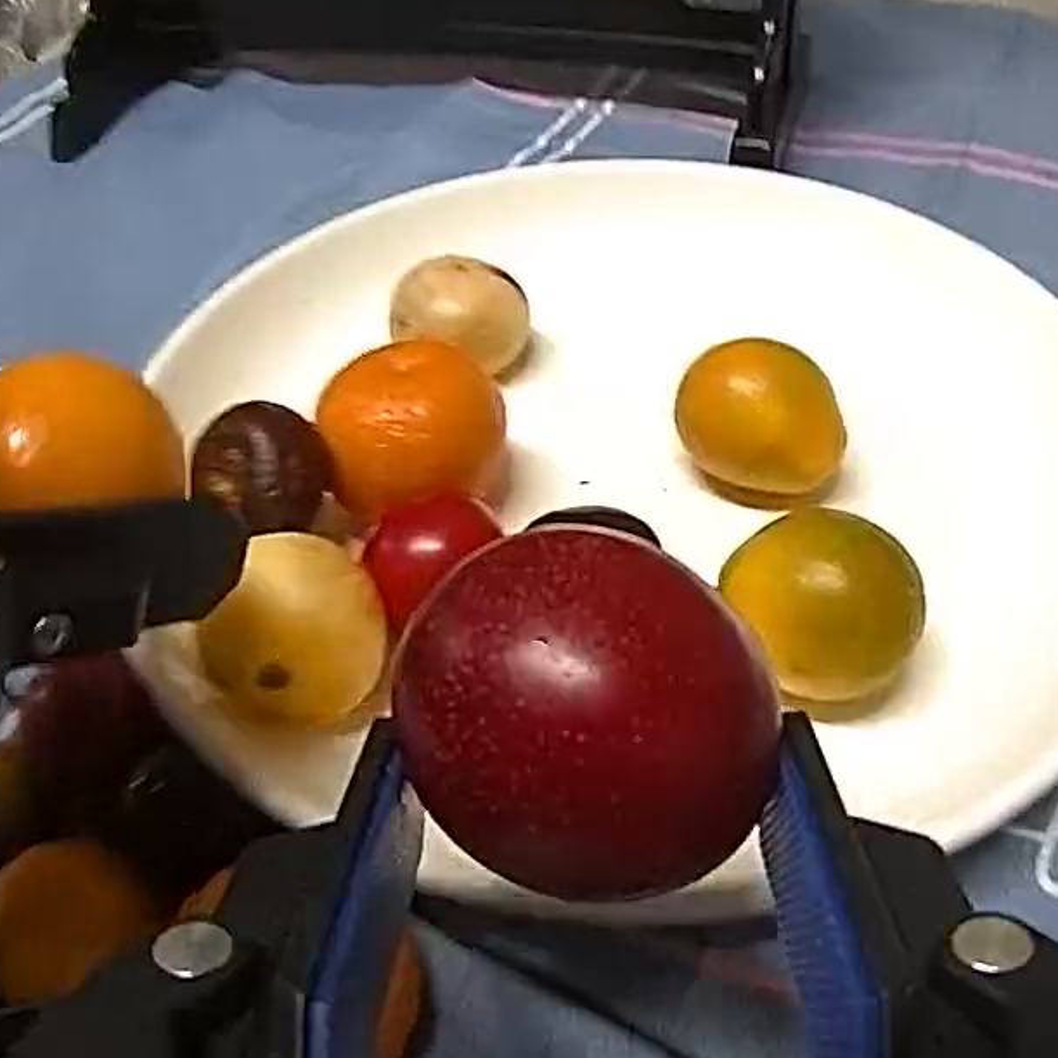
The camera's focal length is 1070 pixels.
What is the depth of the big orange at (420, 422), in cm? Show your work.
Real size ≈ 4.1 cm
Edge pixels: (327, 444), (502, 404)
Size in pixels = √((502 − 327)² + (444 − 404)²) = 180 px
Distance = focal length × real size / size in pixels = 1070 × 4.1 / 180 = 24.4 cm
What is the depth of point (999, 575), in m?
0.236
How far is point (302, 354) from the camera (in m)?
0.298
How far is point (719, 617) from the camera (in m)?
0.108
